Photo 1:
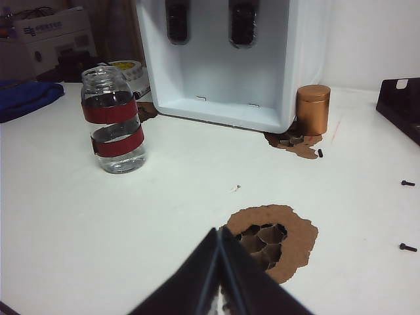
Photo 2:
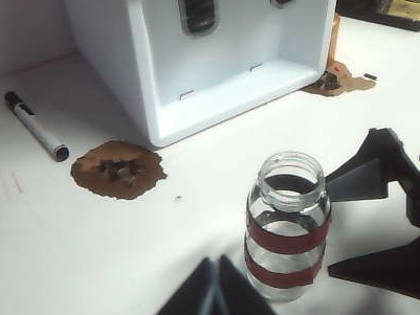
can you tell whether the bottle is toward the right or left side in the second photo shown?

right

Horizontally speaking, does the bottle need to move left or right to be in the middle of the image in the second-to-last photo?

right

